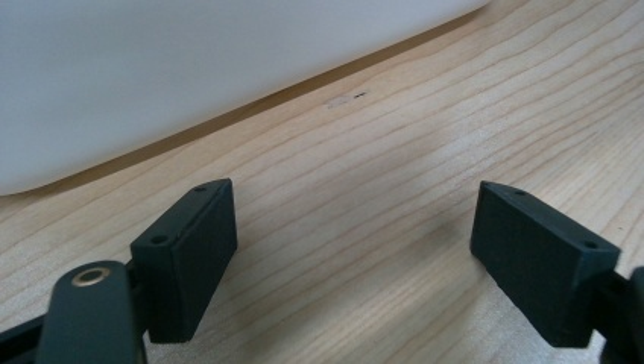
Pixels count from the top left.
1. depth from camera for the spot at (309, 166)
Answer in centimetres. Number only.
11.8
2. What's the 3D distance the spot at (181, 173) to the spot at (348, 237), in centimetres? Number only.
6.2
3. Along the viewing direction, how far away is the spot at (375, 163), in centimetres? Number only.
11.8
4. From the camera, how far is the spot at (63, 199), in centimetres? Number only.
11.1
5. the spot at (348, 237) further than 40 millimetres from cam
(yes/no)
Yes
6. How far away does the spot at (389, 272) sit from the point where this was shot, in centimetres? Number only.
10.0
